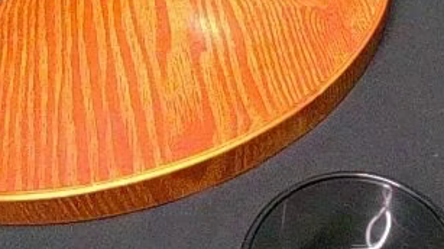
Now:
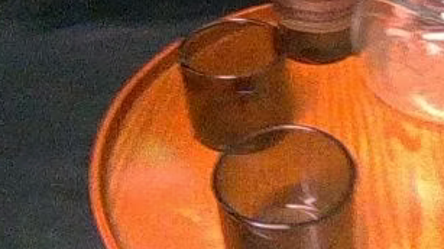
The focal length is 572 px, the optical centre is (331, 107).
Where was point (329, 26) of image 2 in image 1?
out of view
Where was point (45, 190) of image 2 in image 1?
out of view
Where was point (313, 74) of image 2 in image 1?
out of view
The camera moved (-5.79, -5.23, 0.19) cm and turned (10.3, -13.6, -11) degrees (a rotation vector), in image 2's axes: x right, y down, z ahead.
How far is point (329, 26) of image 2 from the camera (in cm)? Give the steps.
Same point in image 1: out of view, so can't triangulate
Depth ≈ 41.1 cm
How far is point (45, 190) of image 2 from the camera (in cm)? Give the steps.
Same point in image 1: out of view, so can't triangulate
Depth ≈ 33.8 cm
